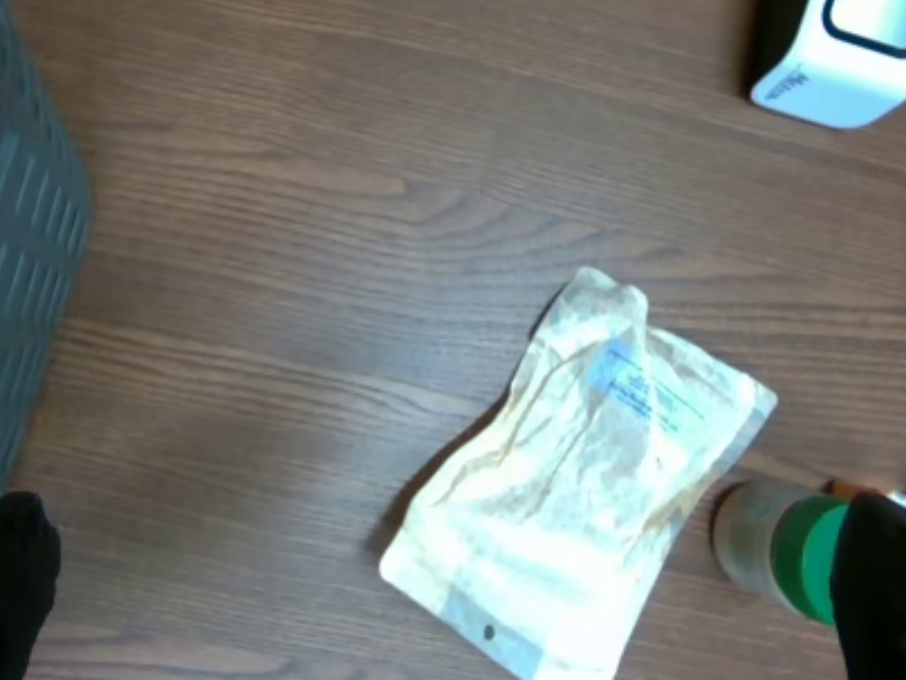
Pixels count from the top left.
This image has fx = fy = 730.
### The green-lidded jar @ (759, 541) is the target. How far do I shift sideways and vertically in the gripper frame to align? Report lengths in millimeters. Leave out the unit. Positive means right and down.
(+193, +235)

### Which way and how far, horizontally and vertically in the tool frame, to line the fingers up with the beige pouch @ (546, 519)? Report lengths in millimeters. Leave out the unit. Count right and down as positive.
(+77, +232)

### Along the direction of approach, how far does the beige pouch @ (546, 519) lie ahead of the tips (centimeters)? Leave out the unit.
24.0

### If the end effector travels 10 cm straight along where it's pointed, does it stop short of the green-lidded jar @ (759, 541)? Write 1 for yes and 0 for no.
1

